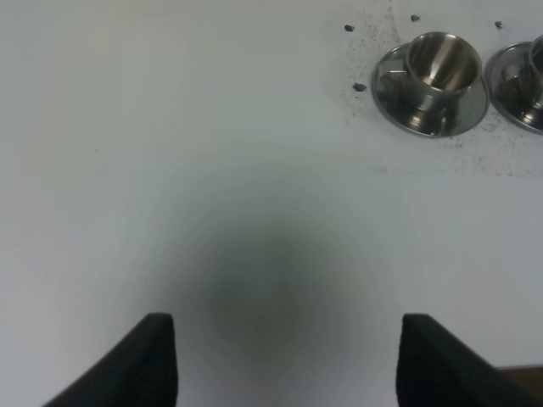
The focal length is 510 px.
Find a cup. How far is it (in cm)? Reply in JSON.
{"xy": [442, 65], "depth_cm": 41.0}
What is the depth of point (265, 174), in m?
0.380
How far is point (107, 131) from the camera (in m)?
0.385
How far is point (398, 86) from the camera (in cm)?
40.5
